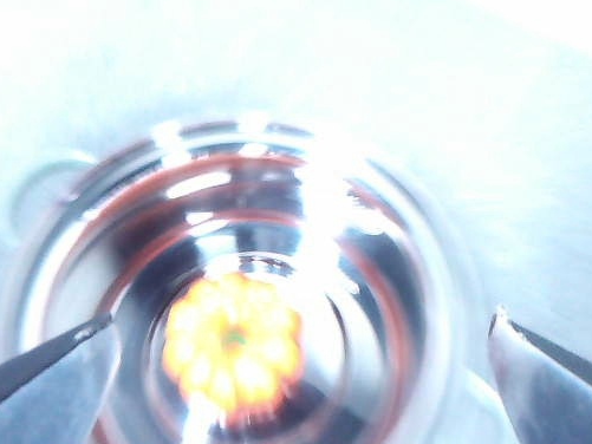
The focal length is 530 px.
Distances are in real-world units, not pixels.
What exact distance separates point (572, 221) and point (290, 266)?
0.246 metres

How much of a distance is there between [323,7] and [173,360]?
39.1cm

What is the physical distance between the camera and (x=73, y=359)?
104 mm

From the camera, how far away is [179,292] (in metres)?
0.356

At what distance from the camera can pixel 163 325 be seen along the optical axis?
0.349 m

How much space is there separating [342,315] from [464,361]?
107 millimetres

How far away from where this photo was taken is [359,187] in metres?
0.295

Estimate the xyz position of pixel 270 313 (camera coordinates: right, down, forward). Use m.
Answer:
(-0.014, 0.049, 0.282)

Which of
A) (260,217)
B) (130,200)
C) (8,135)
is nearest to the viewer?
(130,200)

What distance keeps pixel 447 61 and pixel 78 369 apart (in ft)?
1.569

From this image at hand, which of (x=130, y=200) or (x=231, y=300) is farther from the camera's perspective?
(x=130, y=200)

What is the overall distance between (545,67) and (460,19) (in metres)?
0.095

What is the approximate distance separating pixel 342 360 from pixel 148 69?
321 millimetres

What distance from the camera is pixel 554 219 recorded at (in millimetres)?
437

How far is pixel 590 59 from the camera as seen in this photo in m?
0.511

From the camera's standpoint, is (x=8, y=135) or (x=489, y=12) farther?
(x=489, y=12)

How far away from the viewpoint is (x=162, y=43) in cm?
50.5

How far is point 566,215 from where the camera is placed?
439mm

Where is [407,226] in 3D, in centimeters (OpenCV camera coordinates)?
(6.0, 0.2, 28.8)

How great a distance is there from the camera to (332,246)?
344 mm

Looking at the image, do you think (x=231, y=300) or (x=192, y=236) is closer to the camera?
(x=231, y=300)

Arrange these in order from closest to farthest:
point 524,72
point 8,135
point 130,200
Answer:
1. point 130,200
2. point 8,135
3. point 524,72

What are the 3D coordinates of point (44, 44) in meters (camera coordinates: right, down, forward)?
(-0.232, -0.164, 0.499)
